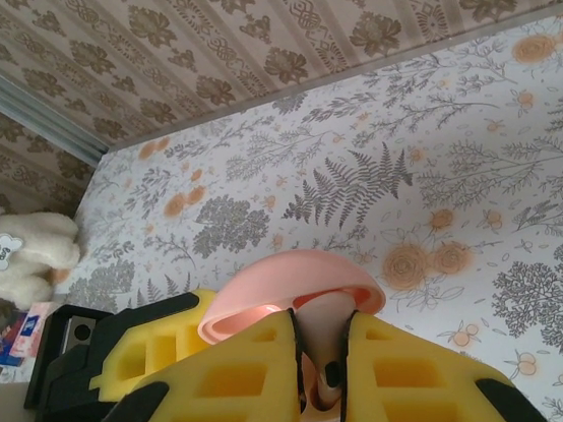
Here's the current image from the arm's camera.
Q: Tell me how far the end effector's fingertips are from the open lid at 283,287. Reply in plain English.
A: Distance is 1.5 cm.
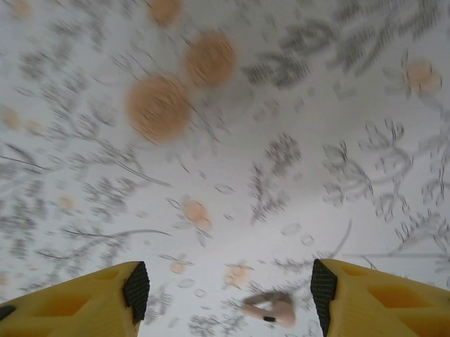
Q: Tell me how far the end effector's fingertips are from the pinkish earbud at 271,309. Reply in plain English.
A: Distance is 9.9 cm.
